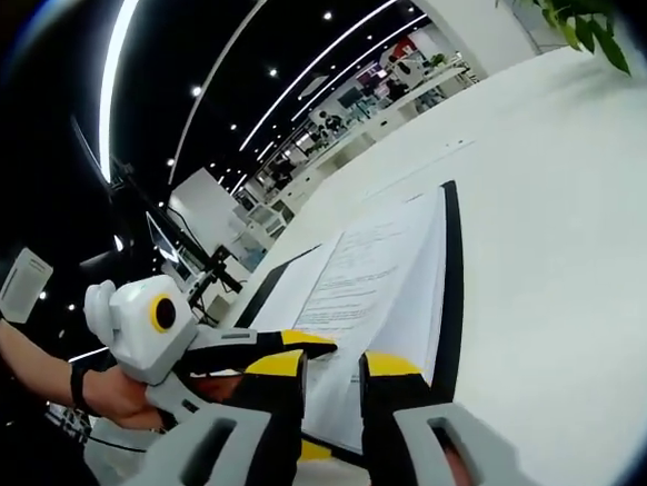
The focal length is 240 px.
the spot at (459, 179) camera range - 27 cm.
the spot at (435, 378) camera range - 12 cm.
depth to the spot at (461, 73) - 147 cm.
